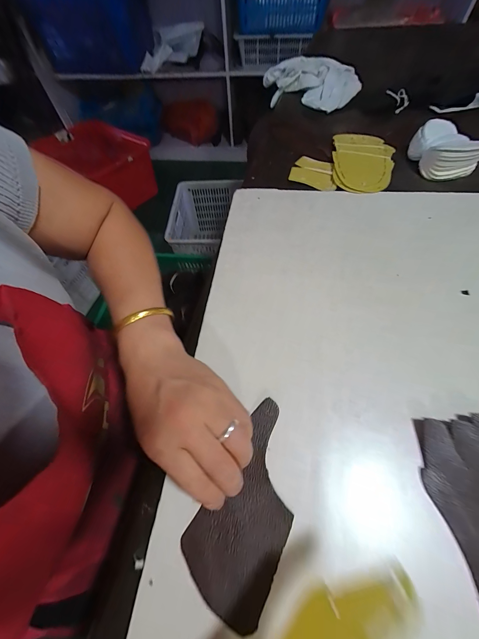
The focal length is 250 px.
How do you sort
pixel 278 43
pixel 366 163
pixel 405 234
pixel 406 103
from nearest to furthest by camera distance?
pixel 405 234, pixel 366 163, pixel 406 103, pixel 278 43

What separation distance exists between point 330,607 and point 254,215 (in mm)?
417

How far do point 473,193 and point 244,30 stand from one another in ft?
5.977

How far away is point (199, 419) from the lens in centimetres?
18.7

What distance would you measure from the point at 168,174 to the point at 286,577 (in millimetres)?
2014

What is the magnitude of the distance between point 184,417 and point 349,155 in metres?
0.528

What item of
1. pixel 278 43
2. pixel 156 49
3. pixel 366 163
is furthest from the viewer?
pixel 156 49

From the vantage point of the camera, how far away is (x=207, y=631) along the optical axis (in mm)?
173

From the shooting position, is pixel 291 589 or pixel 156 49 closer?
pixel 291 589

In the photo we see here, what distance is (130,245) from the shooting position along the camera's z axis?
0.931 ft

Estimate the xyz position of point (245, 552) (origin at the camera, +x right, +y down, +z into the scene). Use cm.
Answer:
(0.4, 17.8, 19.4)

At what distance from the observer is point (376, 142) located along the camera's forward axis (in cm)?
48.8

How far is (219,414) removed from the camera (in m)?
0.194

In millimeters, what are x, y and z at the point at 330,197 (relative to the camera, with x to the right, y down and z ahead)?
(151, -202, 421)

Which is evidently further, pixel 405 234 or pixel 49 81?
pixel 49 81

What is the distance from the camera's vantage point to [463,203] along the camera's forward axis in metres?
0.386

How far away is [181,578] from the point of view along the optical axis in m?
0.188

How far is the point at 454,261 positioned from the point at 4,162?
18.61 inches

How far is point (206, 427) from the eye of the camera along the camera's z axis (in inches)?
7.34

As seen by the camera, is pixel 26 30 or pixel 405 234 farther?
pixel 26 30

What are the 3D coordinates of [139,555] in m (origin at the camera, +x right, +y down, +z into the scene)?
(-0.079, 0.185, 0.200)

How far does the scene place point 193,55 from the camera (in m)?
1.609

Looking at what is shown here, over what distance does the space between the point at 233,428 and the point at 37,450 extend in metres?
0.131
